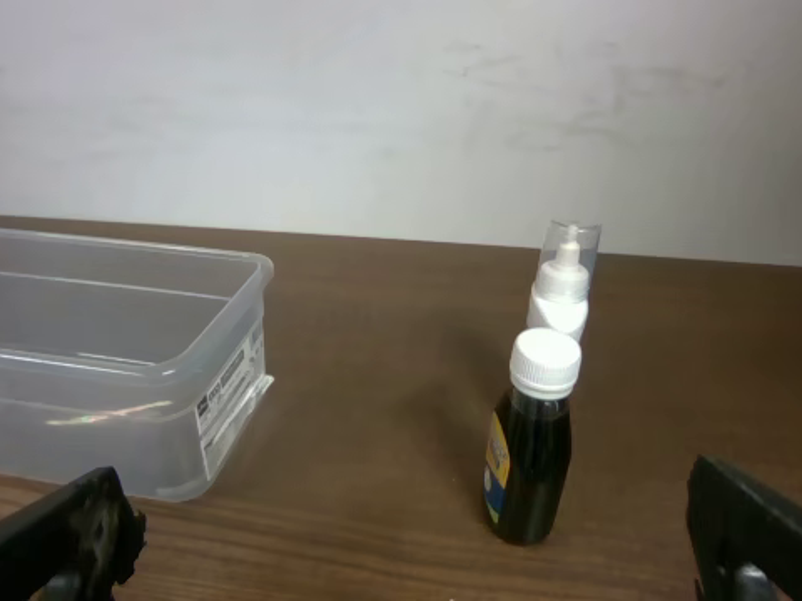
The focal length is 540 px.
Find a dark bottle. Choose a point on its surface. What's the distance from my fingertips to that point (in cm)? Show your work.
Where the fingertips would meet: at (383, 497), depth: about 9.5 cm
Dark bottle: at (528, 449), depth: about 25.1 cm
Ahead = object depth - fingertip depth = 25.1 - 9.5 = 15.6 cm
Right of the fingertips: about 6.7 cm
Down from the fingertips: about 3.5 cm
Distance = sqrt(ahead^2 + right^2 + down^2) = sqrt(15.6^2 + 6.7^2 + 3.5^2) = 17.3 cm
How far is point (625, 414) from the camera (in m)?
0.37
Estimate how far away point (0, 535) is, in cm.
6.8
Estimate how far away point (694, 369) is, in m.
0.42
